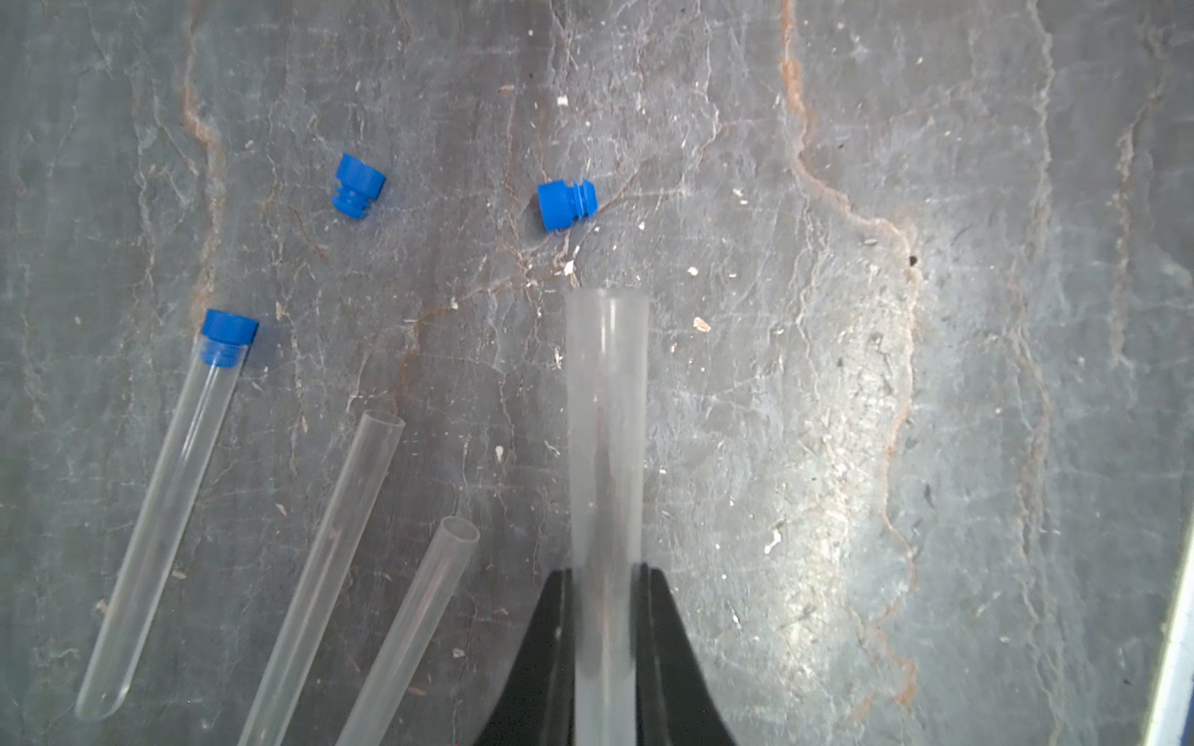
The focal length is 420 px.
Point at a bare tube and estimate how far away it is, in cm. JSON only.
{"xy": [454, 542], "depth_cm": 15.6}
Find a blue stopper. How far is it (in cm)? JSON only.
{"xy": [362, 179], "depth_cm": 16.3}
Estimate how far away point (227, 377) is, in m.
0.176
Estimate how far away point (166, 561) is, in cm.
17.3
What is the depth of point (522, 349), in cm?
16.1
